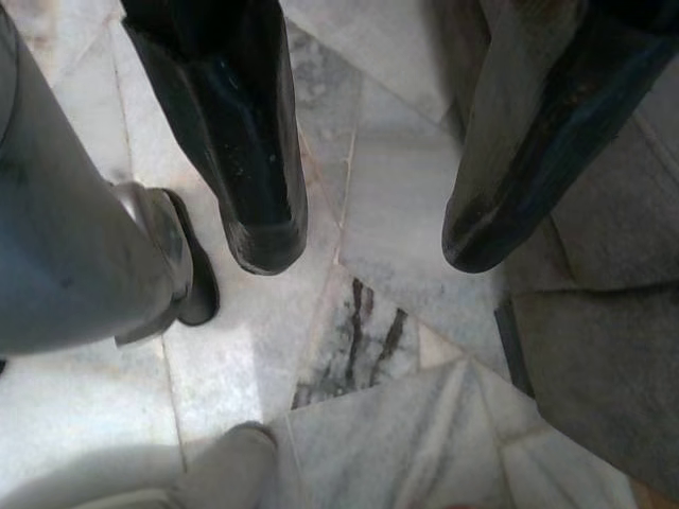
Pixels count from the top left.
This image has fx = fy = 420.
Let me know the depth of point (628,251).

34.3 cm

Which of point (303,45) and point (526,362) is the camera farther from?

point (303,45)

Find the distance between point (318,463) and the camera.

58.5 cm

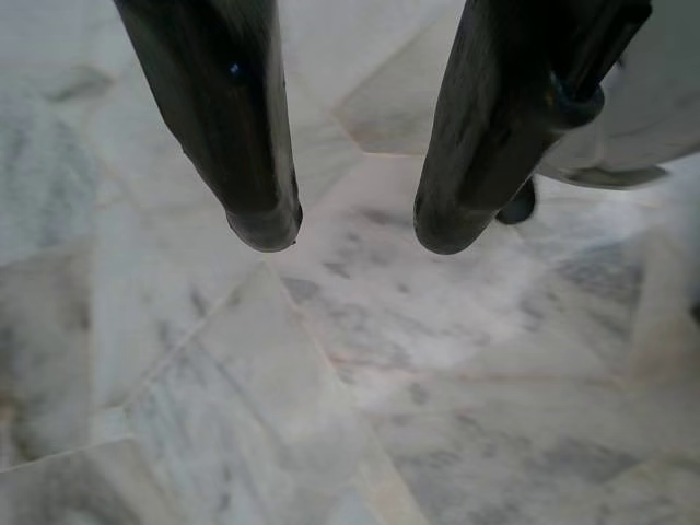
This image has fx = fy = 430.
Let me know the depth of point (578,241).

58.6 cm

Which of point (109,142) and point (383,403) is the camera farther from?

point (109,142)

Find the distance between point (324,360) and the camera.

63.0 cm

